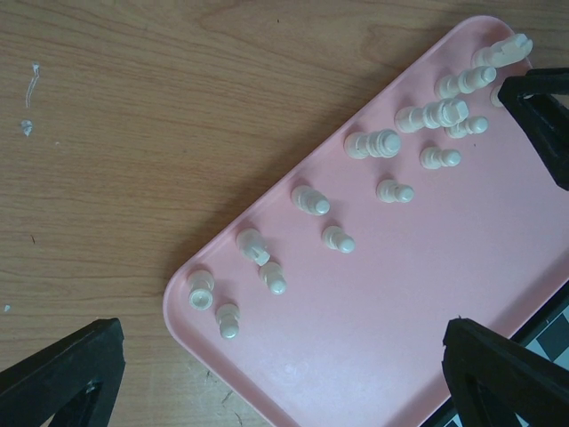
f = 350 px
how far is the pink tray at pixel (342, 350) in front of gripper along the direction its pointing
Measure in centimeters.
I'd say 12.1 centimeters.

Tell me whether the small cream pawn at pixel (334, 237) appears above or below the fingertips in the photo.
The small cream pawn at pixel (334, 237) appears above the fingertips in the photo.

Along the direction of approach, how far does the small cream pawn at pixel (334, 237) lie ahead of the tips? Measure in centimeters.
Roughly 13.0 centimeters.

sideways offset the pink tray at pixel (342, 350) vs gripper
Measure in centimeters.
I'd say 4.4 centimeters to the right.

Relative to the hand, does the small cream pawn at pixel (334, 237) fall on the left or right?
I'm going with right.

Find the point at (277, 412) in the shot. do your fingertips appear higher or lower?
The fingertips are higher in the shot.

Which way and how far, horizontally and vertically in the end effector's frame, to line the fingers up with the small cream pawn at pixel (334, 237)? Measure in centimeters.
The gripper should go 3.4 centimeters to the right and 3.8 centimeters down.

